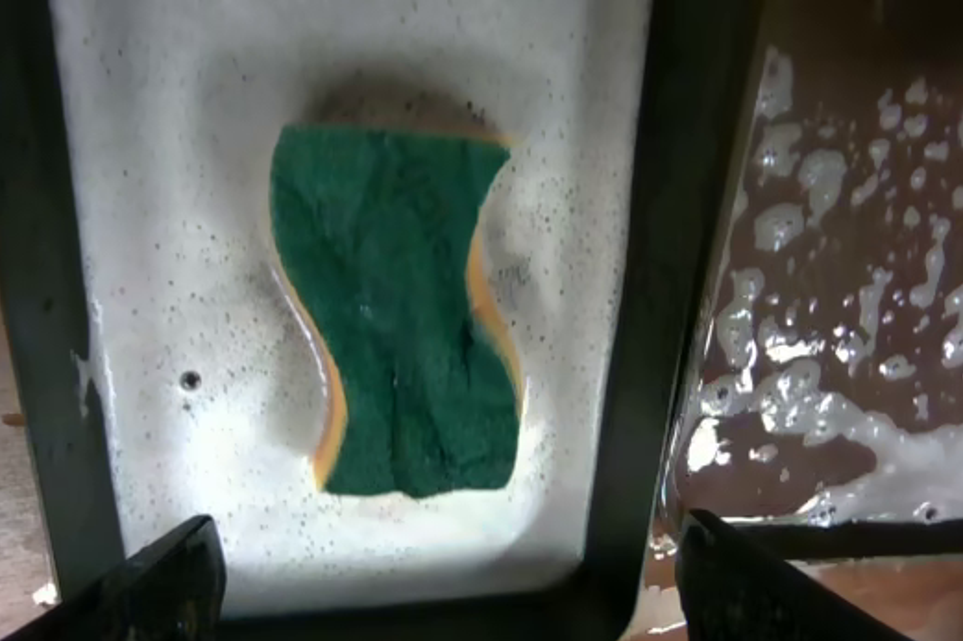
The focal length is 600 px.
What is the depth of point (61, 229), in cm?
17.3
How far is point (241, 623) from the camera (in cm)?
22.6
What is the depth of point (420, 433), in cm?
18.9
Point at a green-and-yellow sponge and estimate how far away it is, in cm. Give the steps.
Pixel: (400, 314)
Opposite edges: (386, 130), (407, 494)
Apparent size = √((407 − 386)² + (494 − 130)²) = 365 px
Real size ≈ 11.1 cm
Distance = focal length × real size ÷ apparent size = 600 × 11.1 ÷ 365 = 18.2 cm
